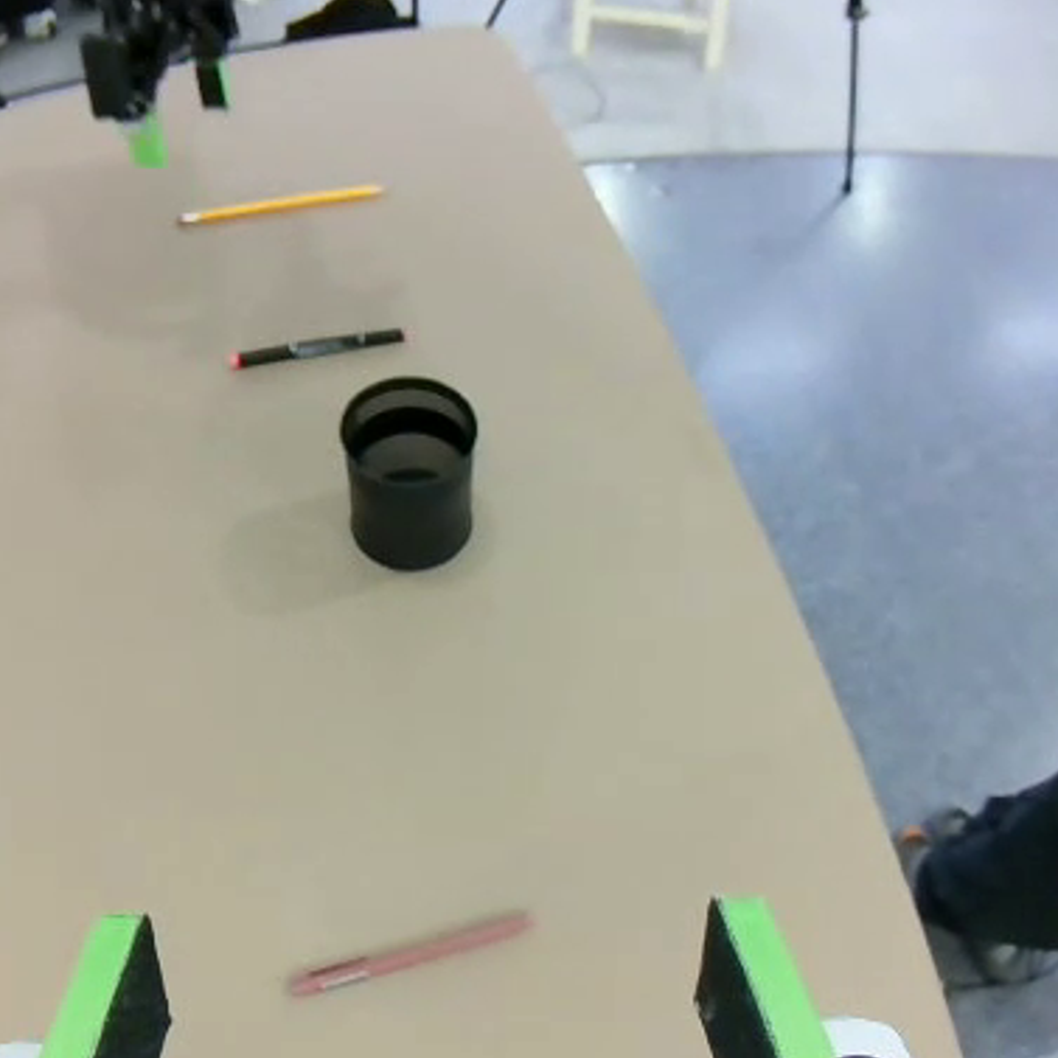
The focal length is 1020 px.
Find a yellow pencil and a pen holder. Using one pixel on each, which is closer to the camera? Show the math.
Yellow pencil: at (338, 195), depth ≈ 83.6 cm
Pen holder: at (405, 427), depth ≈ 62.9 cm
Depths: 62.9 < 83.6
Closer: pen holder
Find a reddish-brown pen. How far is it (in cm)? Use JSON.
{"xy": [500, 927], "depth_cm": 55.7}
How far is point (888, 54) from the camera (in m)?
2.613
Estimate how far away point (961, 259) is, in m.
2.177
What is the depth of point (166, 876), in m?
0.575
